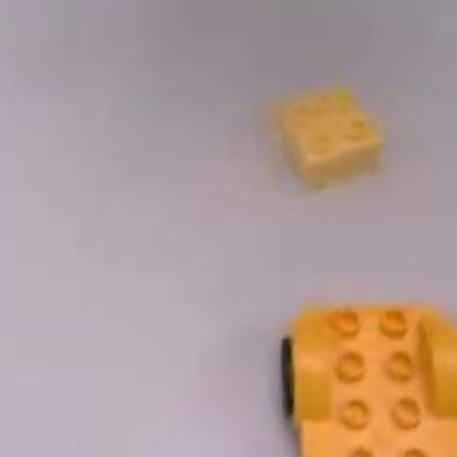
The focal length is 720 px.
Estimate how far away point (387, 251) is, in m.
0.286
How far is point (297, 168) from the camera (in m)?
0.307
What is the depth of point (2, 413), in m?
0.265
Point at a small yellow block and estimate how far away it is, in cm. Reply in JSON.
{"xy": [330, 137], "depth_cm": 29.4}
